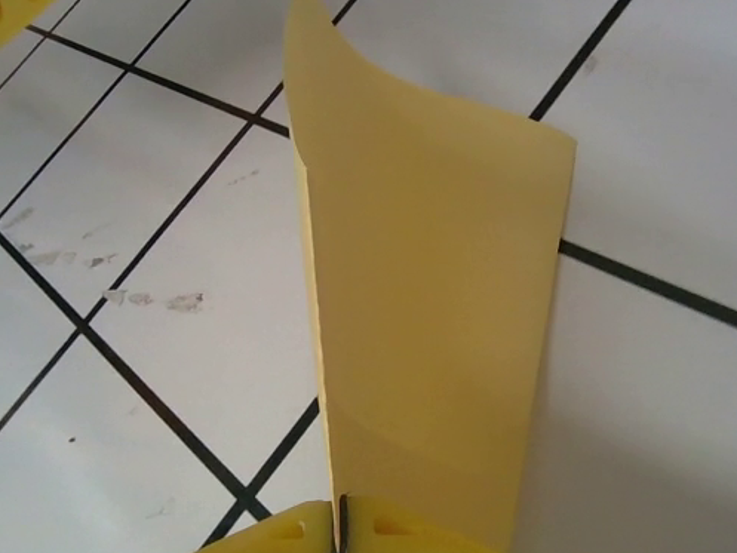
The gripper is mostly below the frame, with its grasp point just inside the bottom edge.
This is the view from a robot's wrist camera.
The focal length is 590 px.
In the photo, the sheet seen at (x=433, y=326) is found to the right of the gripper.
The gripper's remaining advance to be level with the sheet seen at (x=433, y=326) is 60 mm.
